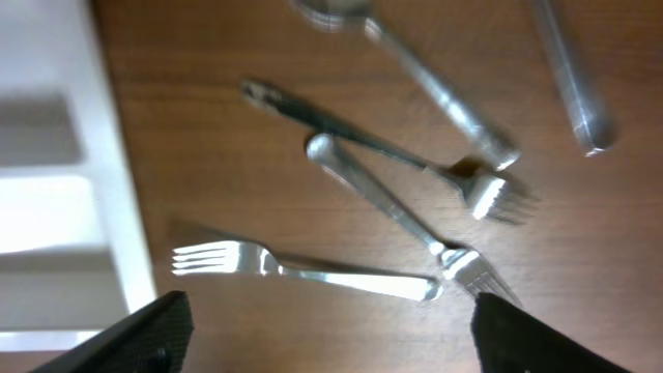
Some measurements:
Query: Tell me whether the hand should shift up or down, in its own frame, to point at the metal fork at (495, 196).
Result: Move the gripper down.
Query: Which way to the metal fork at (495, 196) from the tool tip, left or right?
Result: Right, judging by the image.
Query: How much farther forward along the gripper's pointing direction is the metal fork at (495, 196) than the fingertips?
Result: Around 131 millimetres forward.
